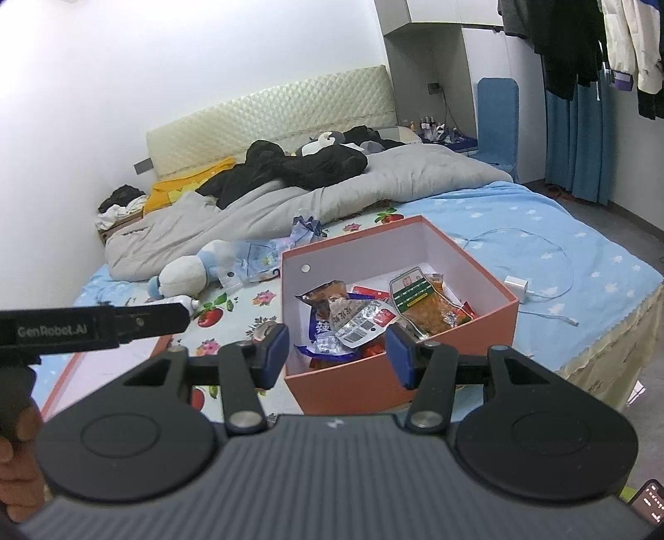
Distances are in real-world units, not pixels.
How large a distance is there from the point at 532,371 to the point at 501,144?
1.92 metres

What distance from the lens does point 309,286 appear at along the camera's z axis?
25.93 inches

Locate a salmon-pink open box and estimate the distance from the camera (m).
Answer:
(489, 328), 0.339 m

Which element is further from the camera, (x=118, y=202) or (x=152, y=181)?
(x=152, y=181)

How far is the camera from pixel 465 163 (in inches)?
39.81

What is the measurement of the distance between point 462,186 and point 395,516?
1.04 meters

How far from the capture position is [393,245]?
64.8 cm

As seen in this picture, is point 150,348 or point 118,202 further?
point 118,202

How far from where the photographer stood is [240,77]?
6.057 ft

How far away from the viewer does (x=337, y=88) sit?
6.276ft

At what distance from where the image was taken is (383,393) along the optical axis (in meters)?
0.35

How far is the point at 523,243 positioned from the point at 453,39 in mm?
1704

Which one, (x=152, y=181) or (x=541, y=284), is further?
(x=152, y=181)

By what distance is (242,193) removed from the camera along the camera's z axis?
1143 millimetres

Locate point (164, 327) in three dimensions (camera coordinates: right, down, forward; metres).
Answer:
(-0.091, 0.037, 0.144)

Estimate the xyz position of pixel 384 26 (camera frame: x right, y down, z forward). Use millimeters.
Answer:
(337, -1619, 1694)

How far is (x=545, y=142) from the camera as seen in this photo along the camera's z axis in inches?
75.04

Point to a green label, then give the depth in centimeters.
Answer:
(415,291), 49.4 centimeters

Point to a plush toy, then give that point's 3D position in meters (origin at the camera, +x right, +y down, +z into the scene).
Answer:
(186,274), at (-0.367, 0.040, 0.696)

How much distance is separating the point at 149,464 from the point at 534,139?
2.59m
